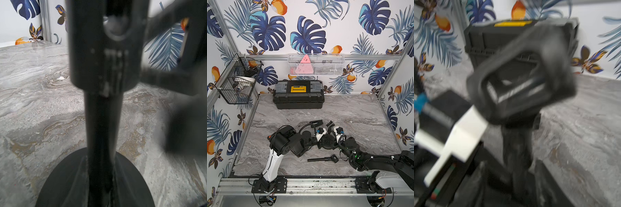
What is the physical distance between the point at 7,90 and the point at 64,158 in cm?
19.2

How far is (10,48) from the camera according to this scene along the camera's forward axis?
42.0cm

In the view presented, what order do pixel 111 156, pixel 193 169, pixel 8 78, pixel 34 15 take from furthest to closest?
pixel 34 15 > pixel 8 78 > pixel 193 169 > pixel 111 156

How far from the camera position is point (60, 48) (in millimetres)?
523

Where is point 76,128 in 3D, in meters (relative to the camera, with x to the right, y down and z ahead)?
(-0.045, 0.038, 0.190)

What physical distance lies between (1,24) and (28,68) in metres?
0.277

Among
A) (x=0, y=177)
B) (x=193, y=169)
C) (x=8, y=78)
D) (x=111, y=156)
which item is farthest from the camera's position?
(x=8, y=78)

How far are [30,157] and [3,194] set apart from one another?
3.7 centimetres

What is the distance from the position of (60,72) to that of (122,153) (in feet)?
0.874

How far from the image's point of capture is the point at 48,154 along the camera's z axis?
15.1 centimetres

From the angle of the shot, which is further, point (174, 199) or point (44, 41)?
point (44, 41)

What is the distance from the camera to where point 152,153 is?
0.179 m

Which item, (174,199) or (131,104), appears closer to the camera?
(174,199)

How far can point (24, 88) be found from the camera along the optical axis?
0.247 metres

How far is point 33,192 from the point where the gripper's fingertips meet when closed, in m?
0.082

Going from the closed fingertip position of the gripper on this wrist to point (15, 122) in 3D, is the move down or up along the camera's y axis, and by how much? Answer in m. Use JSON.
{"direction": "up", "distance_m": 0.019}

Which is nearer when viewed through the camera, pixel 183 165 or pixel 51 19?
pixel 183 165

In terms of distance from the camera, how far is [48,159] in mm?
146

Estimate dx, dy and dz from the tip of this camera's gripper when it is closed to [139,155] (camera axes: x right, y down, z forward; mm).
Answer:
(54, 24, 76)

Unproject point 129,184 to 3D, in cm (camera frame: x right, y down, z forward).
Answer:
(1.5, 4.4, 6.9)

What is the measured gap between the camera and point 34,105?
0.212 metres

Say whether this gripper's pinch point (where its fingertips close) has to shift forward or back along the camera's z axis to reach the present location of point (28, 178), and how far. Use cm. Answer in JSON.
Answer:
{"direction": "forward", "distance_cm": 3.1}

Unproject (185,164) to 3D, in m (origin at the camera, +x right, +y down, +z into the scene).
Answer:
(0.120, 0.083, 0.175)

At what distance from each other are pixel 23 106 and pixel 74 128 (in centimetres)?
10.4

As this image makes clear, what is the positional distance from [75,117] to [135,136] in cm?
10.9

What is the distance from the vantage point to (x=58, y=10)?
21.44 inches

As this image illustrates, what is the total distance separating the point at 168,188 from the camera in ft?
0.478
